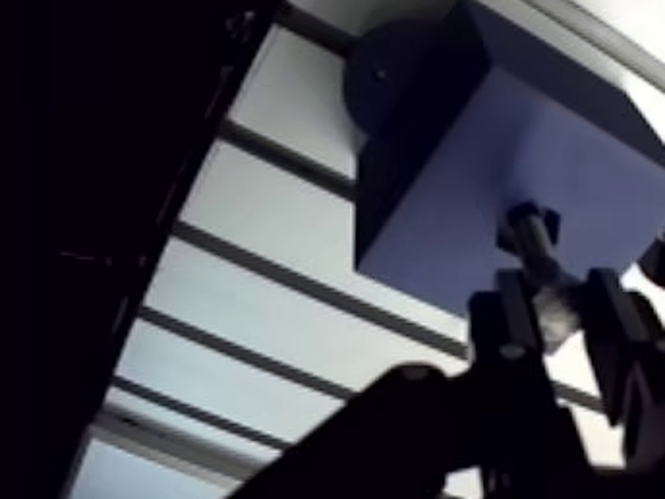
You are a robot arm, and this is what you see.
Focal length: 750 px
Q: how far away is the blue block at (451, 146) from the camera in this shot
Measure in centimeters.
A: The camera is 19.5 centimeters from the blue block at (451, 146).
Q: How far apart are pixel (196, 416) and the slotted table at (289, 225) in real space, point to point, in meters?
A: Best guess: 0.129 meters.
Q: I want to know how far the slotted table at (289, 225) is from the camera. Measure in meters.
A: Its depth is about 0.295 meters.
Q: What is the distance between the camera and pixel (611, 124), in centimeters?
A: Around 19.9 centimeters.
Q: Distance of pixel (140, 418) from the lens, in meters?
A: Depth: 0.367 meters.
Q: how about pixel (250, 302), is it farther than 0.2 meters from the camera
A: Yes.
